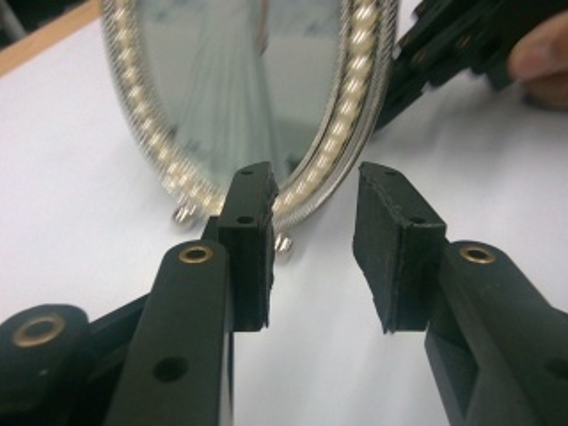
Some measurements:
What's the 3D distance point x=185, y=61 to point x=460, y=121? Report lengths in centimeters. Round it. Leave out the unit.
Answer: 17
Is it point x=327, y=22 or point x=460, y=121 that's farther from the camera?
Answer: point x=460, y=121
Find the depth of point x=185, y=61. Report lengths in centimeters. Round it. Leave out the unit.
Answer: 18
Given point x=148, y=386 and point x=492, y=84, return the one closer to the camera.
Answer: point x=148, y=386
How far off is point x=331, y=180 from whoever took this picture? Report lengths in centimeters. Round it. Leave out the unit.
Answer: 15
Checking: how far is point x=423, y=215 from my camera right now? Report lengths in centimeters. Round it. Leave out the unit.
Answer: 8
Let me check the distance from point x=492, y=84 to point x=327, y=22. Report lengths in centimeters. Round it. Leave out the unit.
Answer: 11
